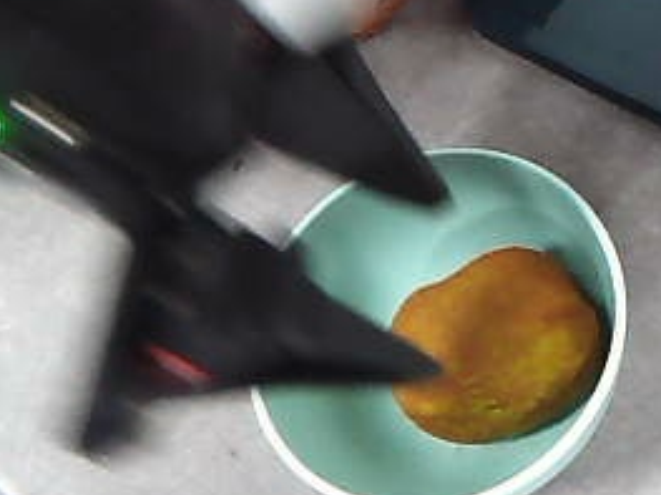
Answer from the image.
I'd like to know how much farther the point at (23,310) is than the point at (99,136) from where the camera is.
Approx. 24.2 centimetres.
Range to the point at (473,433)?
Approx. 34.7 centimetres.
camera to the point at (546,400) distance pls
Approx. 33.7 centimetres.
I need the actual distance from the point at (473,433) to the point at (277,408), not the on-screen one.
Approx. 6.2 centimetres.
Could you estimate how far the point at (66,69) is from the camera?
Approx. 22.5 centimetres.
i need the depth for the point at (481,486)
Approx. 35.3 centimetres.
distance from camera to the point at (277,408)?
Approx. 35.5 centimetres.
